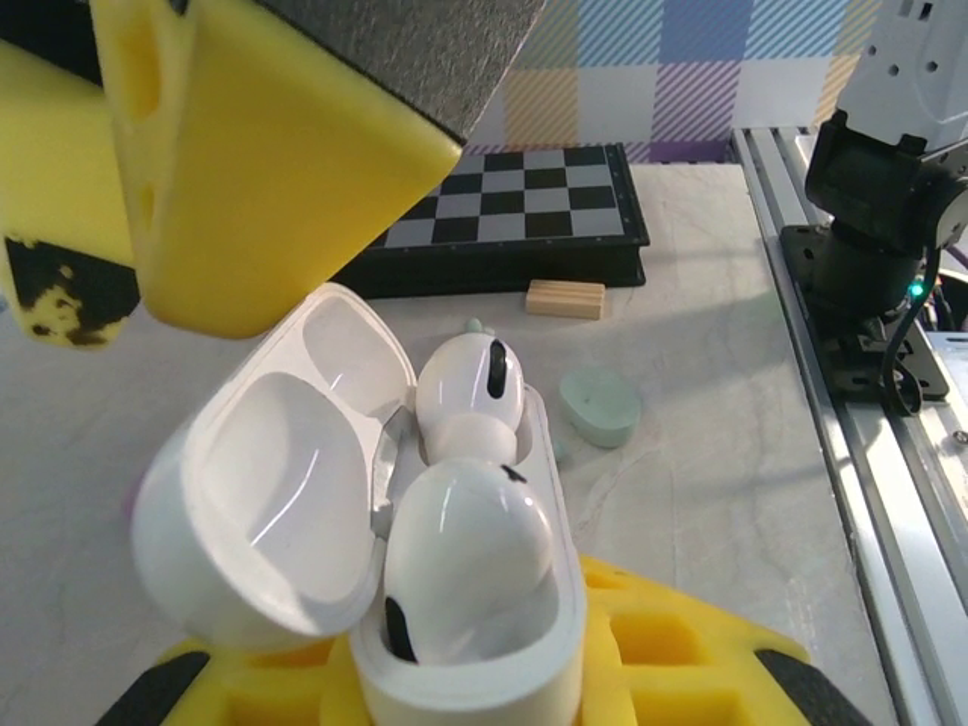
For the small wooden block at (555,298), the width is 0.031 meters.
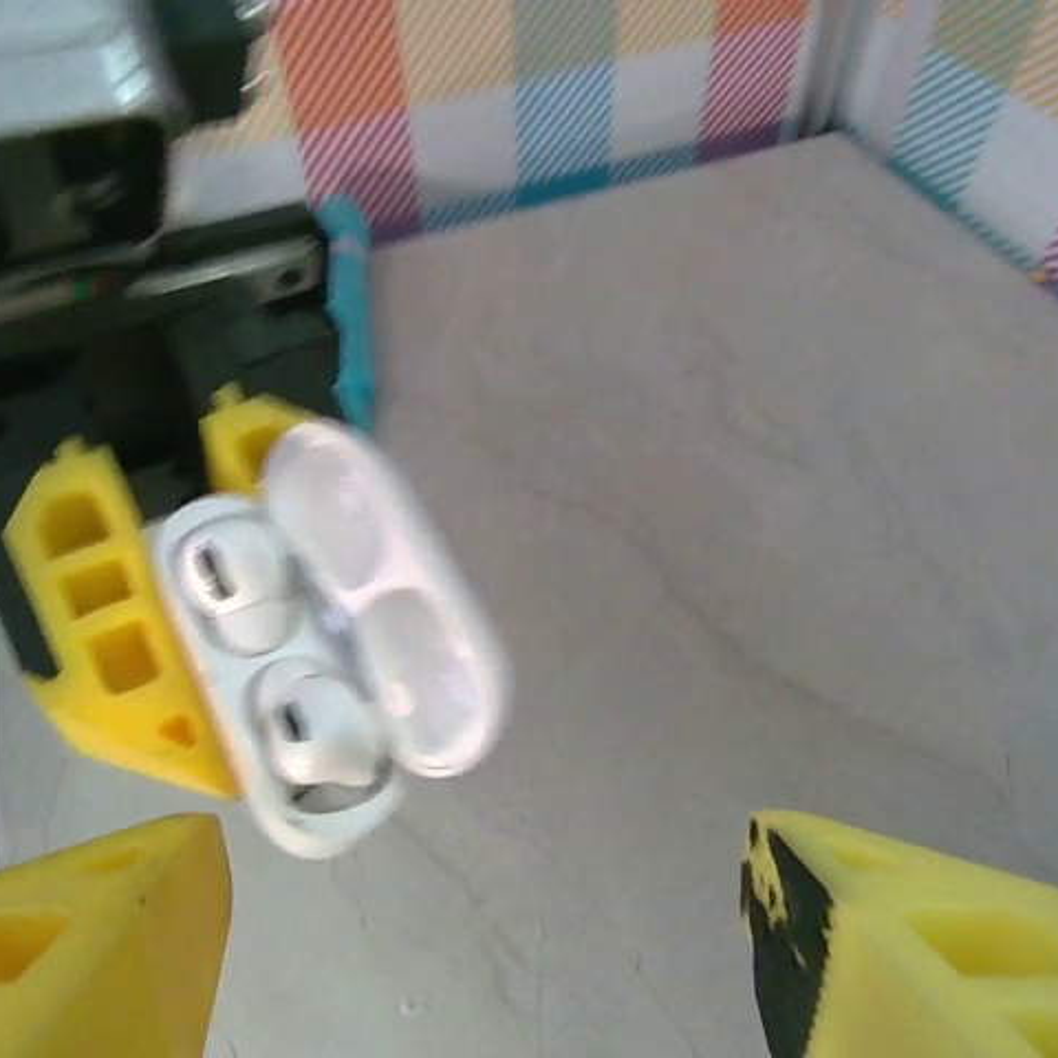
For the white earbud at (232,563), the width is 0.021 meters.
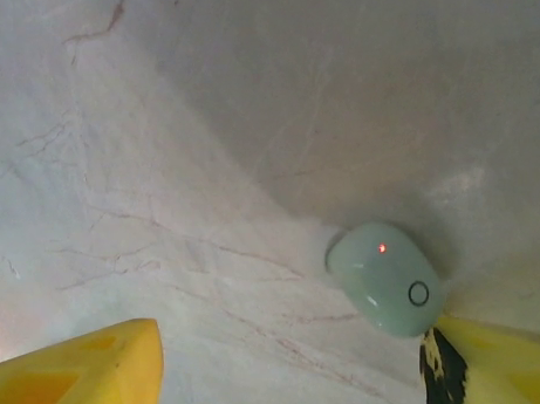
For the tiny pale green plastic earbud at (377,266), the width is 0.015 meters.
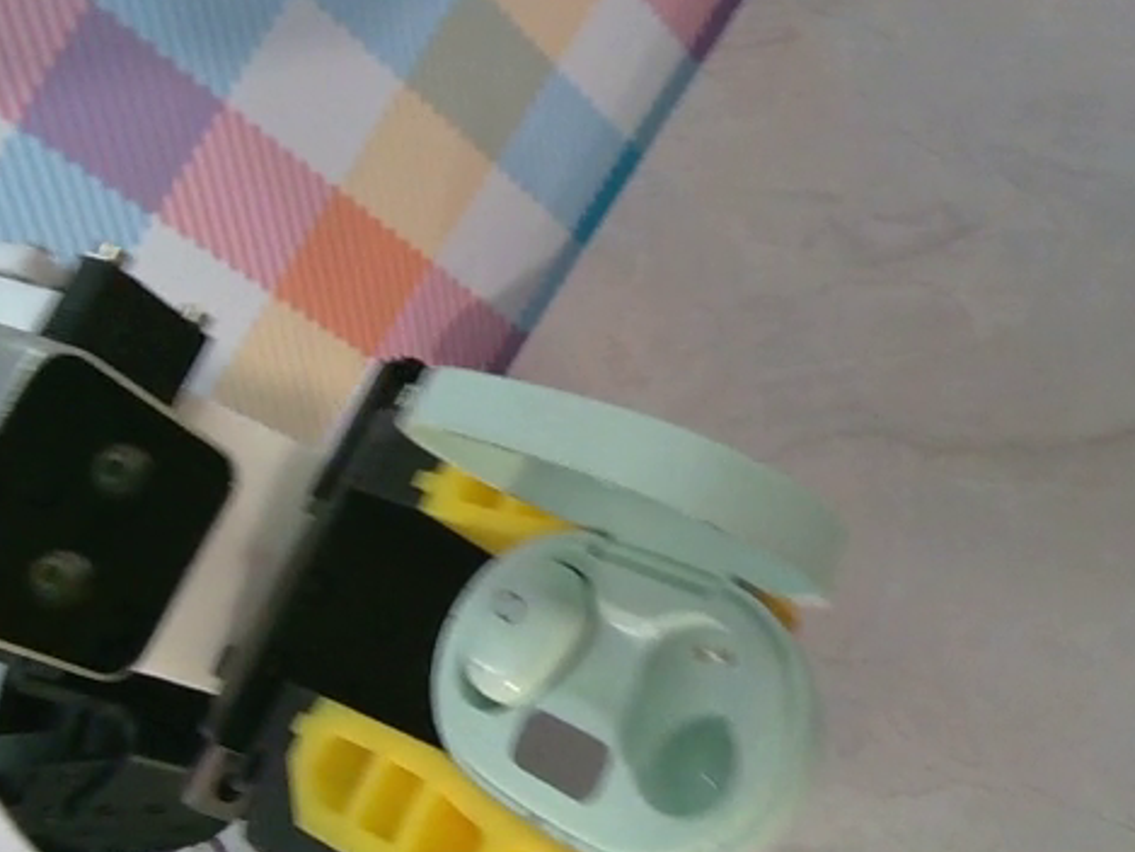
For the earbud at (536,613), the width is 0.022 meters.
